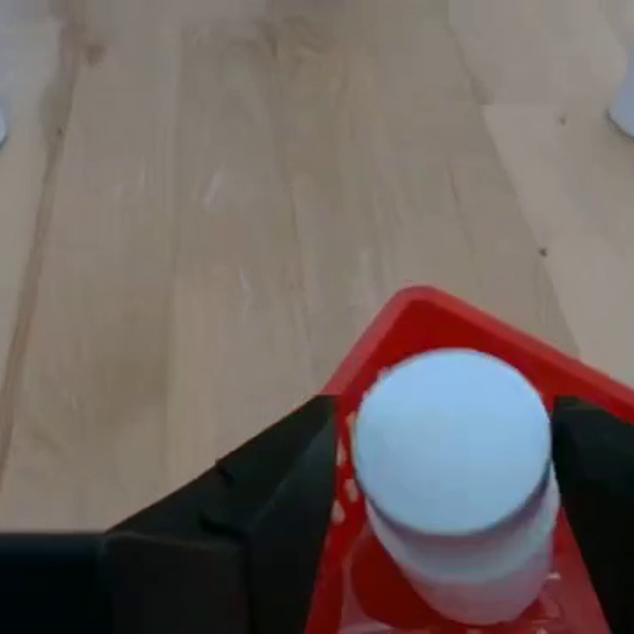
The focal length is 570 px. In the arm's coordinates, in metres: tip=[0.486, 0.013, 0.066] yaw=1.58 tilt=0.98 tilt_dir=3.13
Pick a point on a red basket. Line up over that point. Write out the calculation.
Red basket: at (425, 323)
Going straight down, the gripper lands at: (440, 416)
Gap right in the picture ≈ -0.001 m
Gap up in the picture ≈ 0.033 m
Picture right, in the arm's axes = (cos(yaw), sin(yaw)) = (cos(1.58), sin(1.58)) = (-0.009, 1.000)
Picture up, in the arm's axes = (-sin(yaw), cos(yaw)) = (-1.000, -0.009)
Move = gap right × picture right + gap up × picture up = -0.001 × (-0.009, 1.000) + 0.033 × (-1.000, -0.009) = (-0.033, -0.001) m
Target = tip + move = (0.486, 0.013) + (-0.033, -0.001) = (0.453, 0.012) m
Length of the move = √((-0.033)² + (-0.001)²) = 0.033 m
Already lined up (within 0.02 m)? 0.033 ≥ 0.02, so no
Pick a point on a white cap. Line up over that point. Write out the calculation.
White cap: at (451, 437)
Going straight down, the gripper lands at: (440, 416)
Gap right in the picture ≈ 0.001 m
Gap up in the picture ≈ -0.006 m
Picture right, in the arm's axes = (cos(yaw), sin(yaw)) = (cos(1.58), sin(1.58)) = (-0.009, 1.000)
Picture up, in the arm's axes = (-sin(yaw), cos(yaw)) = (-1.000, -0.009)
Move = gap right × picture right + gap up × picture up = 0.001 × (-0.009, 1.000) + (-0.006) × (-1.000, -0.009) = (0.006, 0.001) m
Target = tip + move = (0.486, 0.013) + (0.006, 0.001) = (0.492, 0.014) m
Length of the move = √(0.006² + 0.001²) = 0.006 m
Already lined up (within 0.02 m)? 0.006 < 0.02, so yes
